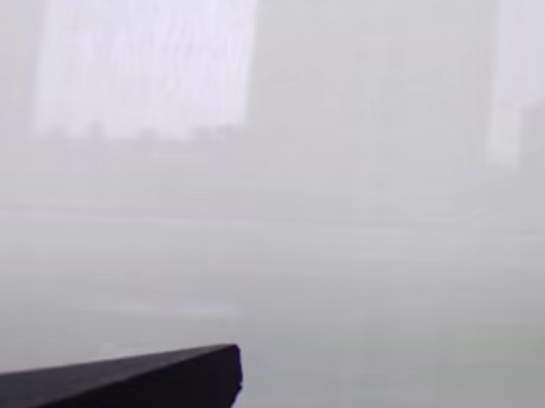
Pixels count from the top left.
<question>Not the pixel distance, the real one: how far is pixel column 269, row 240 from pixel column 79, row 345 (centimeters)?</question>
<answer>I'd say 19.8 centimetres.</answer>
<question>Please report the distance between the lens and pixel column 269, row 240. [centimeters]</question>
<answer>43.4 centimetres, roughly.</answer>
<question>Check: pixel column 496, row 269 nearer than 20 centimetres to camera? Return a boolean.</question>
<answer>false</answer>
<question>How far back from the lens is pixel column 338, row 387 (centimeters)?</question>
<answer>Roughly 44.3 centimetres.</answer>
<question>Distance of pixel column 355, row 194 from the lens (centimeters)?</question>
<answer>That's 43.0 centimetres.</answer>
<question>Tell me the distance from the viewpoint to pixel column 335, row 335. [centimeters]</question>
<answer>It's roughly 44.0 centimetres from the lens.</answer>
<question>How far off is pixel column 105, row 344 from whoever took this picture (centimeters)?</question>
<answer>That's 43.9 centimetres.</answer>
<question>From this vantage point, how far off is pixel column 79, row 345 (centimeters)?</question>
<answer>About 43.9 centimetres from the camera.</answer>
